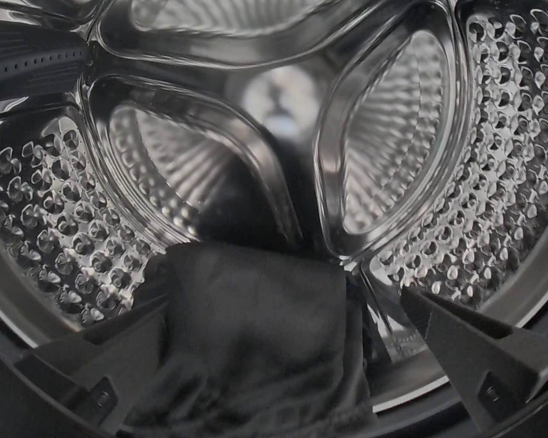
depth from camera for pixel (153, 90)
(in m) around 0.196 m
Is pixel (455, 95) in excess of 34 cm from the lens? no
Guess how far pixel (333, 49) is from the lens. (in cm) around 17.1 cm
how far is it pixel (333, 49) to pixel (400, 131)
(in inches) around 5.7 in
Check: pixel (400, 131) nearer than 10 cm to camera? no
